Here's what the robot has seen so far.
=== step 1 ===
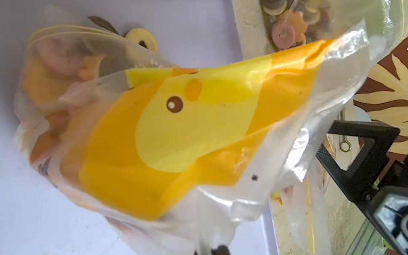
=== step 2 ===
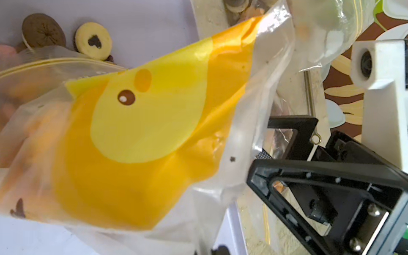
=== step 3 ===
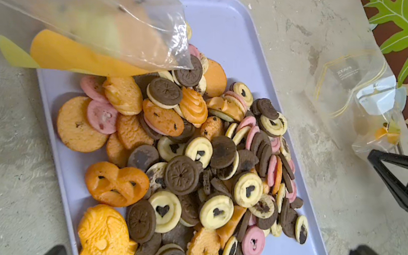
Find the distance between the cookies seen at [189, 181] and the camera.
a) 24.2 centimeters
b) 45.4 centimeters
a
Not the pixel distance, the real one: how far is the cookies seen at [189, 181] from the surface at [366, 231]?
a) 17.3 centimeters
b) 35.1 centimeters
b
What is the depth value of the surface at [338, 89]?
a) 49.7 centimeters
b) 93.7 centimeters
a
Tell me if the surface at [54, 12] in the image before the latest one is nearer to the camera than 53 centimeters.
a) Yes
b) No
a
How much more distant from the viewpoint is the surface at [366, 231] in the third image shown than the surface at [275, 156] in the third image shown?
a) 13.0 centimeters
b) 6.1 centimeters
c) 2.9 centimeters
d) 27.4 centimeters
a
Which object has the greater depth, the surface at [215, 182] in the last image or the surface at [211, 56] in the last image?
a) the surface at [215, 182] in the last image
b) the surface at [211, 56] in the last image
b
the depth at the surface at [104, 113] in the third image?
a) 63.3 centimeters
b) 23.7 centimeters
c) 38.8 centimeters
b
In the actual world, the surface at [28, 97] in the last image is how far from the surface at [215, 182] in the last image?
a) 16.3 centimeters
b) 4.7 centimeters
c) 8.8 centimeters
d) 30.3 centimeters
a
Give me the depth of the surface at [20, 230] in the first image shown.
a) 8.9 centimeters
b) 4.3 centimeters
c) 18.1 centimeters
c
